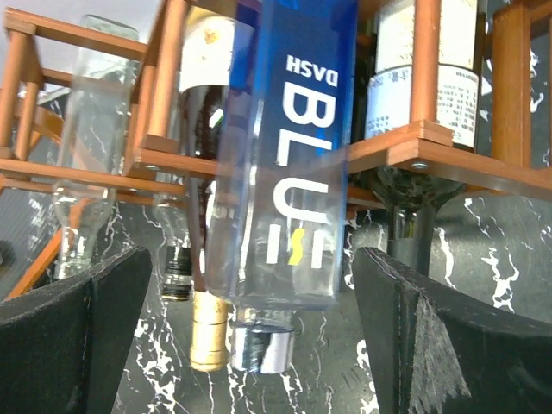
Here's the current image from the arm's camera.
Of the spot at pixel x=373, y=319 and the spot at pixel x=357, y=134, nearest the camera position is the spot at pixel x=373, y=319.
Between the spot at pixel x=119, y=343 and the spot at pixel x=75, y=210, the greater distance from the camera belongs to the spot at pixel x=75, y=210.
Looking through the camera, the spot at pixel x=546, y=89 is about 362 mm away.
As the crow flies, the spot at pixel x=546, y=89 to the spot at pixel x=357, y=134 is 239 mm.
Seen from the camera, the spot at pixel x=435, y=265 lies at a depth of 372 mm.
Along the camera's viewing axis, the spot at pixel x=498, y=124 is 230 mm out.
